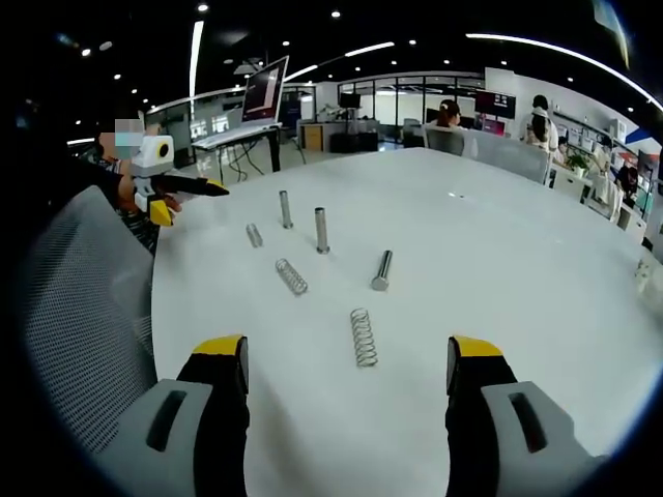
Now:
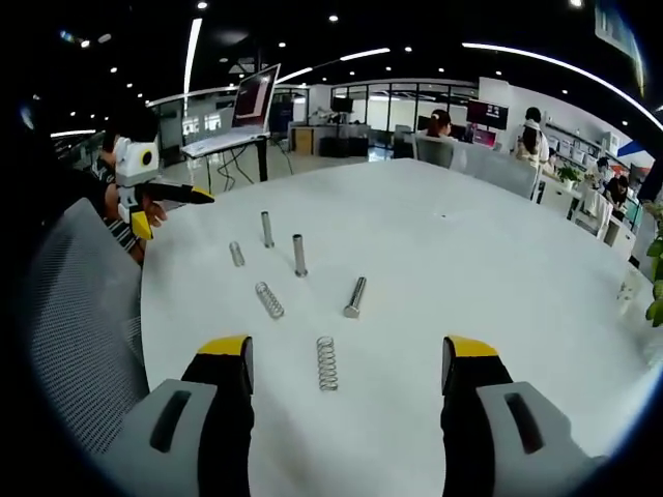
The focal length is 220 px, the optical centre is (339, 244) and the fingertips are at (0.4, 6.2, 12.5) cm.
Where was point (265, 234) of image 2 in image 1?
[284, 215]
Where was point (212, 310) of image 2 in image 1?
[230, 291]
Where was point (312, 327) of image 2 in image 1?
[338, 302]
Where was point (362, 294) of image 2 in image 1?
[389, 267]
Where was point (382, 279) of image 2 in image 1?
[407, 253]
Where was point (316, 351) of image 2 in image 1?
[350, 325]
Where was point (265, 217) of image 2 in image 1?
[284, 197]
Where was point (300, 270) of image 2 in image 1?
[322, 247]
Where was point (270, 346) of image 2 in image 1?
[293, 324]
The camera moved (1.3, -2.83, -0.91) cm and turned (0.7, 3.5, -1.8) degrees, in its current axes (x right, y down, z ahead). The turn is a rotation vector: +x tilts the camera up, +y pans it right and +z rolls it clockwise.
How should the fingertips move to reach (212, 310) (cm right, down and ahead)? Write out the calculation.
In image 1: (230, 291)
Lens distortion: too large to triangulate
Depth by eye ≈ 22.7 cm
Right of the camera ≈ -15.4 cm
Down from the camera ≈ 8.0 cm
From the fingertips = (right, down, depth) − fingertips = (-15.4, 8.0, 22.7) − (0.4, 6.2, 12.5) = (-15.8, 1.8, 10.2) cm
Is that point where the fingertips would close? no
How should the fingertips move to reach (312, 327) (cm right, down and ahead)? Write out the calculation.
In image 1: (338, 302)
Lens distortion: too large to triangulate
Depth by eye ≈ 21.9 cm
Right of the camera ≈ -2.9 cm
Down from the camera ≈ 8.7 cm
From the fingertips = (right, down, depth) − fingertips = (-2.9, 8.7, 21.9) − (0.4, 6.2, 12.5) = (-3.3, 2.5, 9.4) cm
Is that point where the fingertips would close? no
